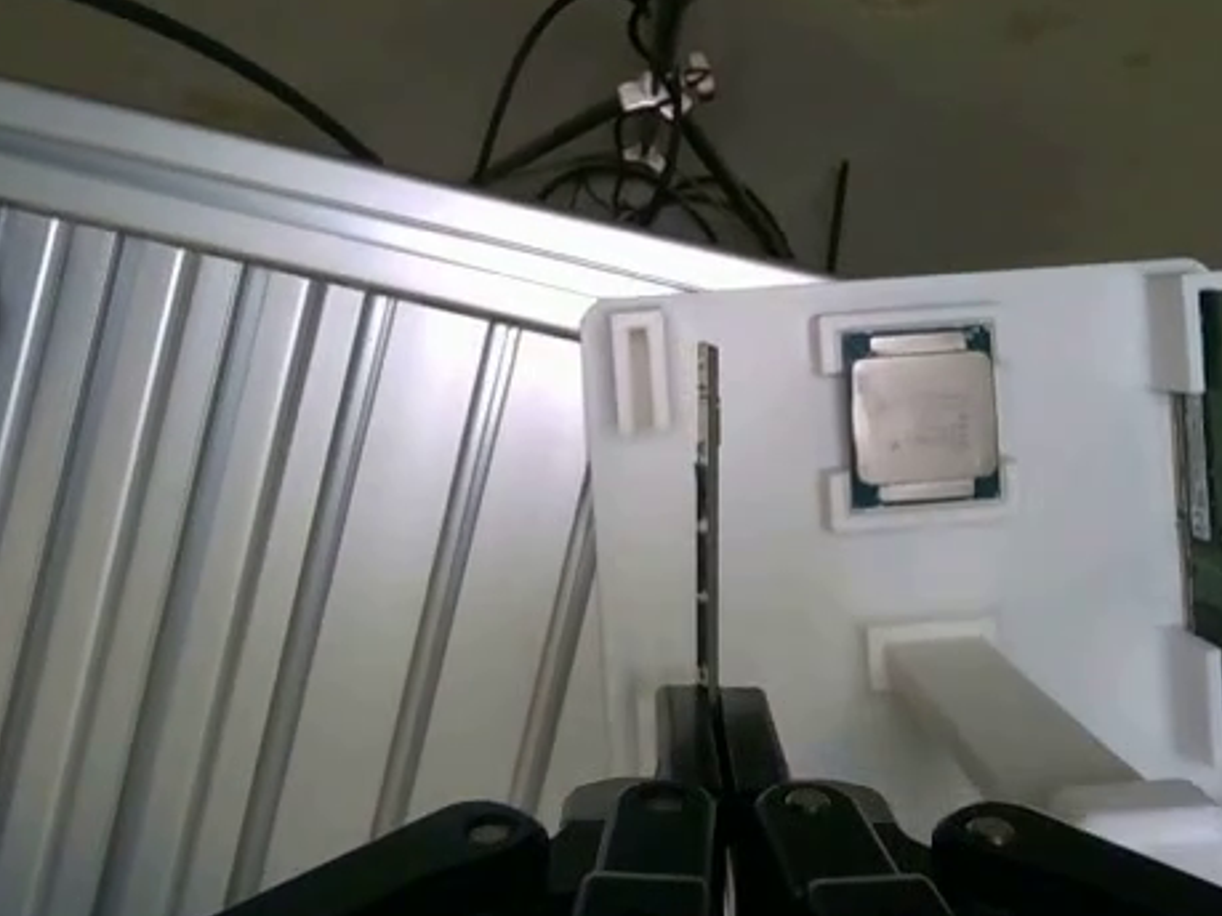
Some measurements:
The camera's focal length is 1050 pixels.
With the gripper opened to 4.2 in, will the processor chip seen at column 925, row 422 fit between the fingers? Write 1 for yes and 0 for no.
1
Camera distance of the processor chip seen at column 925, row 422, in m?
around 0.308 m
